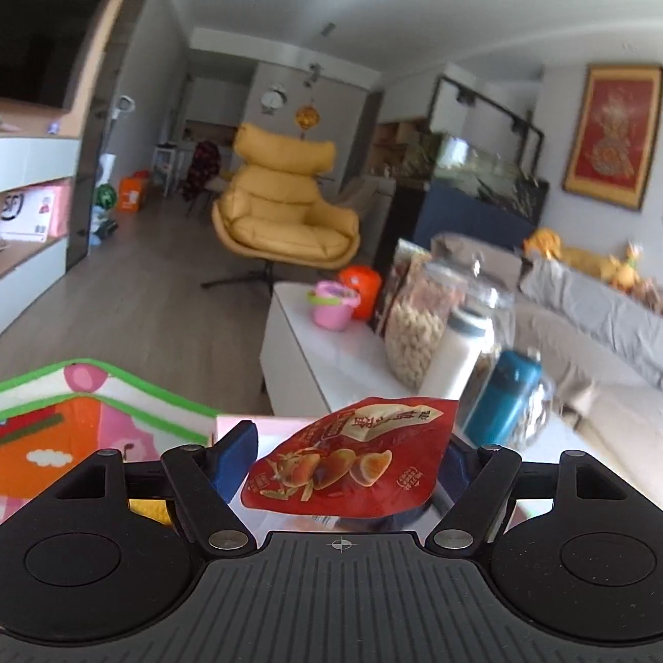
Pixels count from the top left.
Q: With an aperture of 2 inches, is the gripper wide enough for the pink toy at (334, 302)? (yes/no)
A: no
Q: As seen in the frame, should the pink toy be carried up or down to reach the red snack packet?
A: down
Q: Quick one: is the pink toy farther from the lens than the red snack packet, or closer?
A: farther
